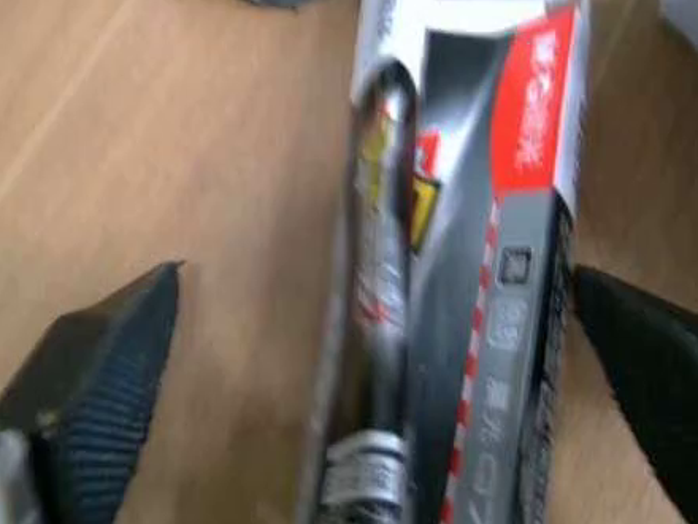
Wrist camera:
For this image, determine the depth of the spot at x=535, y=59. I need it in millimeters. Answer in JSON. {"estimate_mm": 138}
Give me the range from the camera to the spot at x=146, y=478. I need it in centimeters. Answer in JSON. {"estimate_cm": 13.3}
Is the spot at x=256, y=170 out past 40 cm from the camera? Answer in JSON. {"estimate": false}
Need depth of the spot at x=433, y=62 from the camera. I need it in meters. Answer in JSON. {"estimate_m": 0.144}
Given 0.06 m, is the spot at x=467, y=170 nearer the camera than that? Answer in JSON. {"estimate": false}
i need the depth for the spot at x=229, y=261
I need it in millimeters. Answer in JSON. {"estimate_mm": 148}
